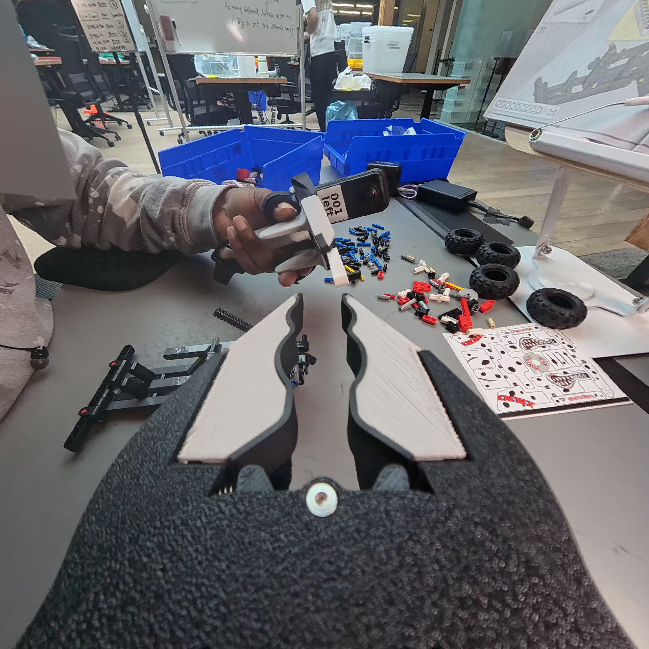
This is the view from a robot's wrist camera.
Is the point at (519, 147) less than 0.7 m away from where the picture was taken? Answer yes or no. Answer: yes
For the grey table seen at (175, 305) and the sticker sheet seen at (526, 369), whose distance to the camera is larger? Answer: the grey table
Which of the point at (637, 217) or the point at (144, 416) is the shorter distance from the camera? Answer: the point at (144, 416)
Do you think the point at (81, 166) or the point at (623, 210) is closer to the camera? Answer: the point at (81, 166)
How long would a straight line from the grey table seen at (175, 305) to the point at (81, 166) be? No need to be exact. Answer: 0.21 m
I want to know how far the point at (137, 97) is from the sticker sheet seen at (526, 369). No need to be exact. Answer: 5.81 m
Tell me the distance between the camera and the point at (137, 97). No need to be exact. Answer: 3.99 m
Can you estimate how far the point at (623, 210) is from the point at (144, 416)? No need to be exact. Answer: 3.56 m
